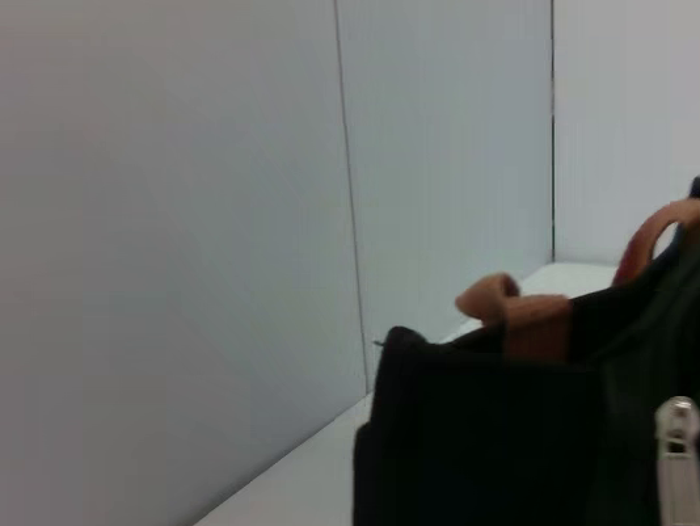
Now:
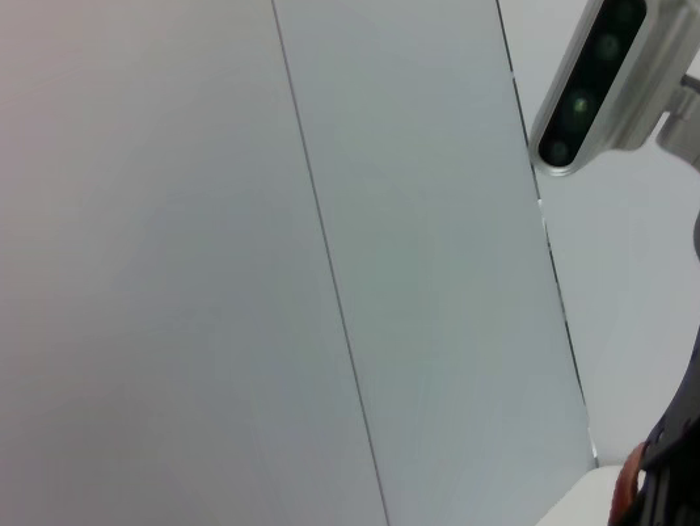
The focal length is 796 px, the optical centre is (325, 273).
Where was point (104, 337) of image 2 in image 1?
[90, 35]
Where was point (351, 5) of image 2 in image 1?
out of view
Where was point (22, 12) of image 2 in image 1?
out of view
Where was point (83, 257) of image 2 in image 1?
out of view
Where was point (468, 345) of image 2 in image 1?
[458, 122]
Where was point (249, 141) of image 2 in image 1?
out of view
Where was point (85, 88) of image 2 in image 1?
out of view
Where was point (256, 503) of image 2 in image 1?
[235, 242]
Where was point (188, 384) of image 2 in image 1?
[176, 107]
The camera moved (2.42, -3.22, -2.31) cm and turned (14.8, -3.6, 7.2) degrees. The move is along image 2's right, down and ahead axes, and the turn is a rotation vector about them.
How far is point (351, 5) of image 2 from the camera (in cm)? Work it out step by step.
In image 1: out of view, so can't triangulate
Estimated depth ~ 65.2 cm
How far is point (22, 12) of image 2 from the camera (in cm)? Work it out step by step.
In image 1: out of view, so can't triangulate
Estimated depth ~ 41.6 cm
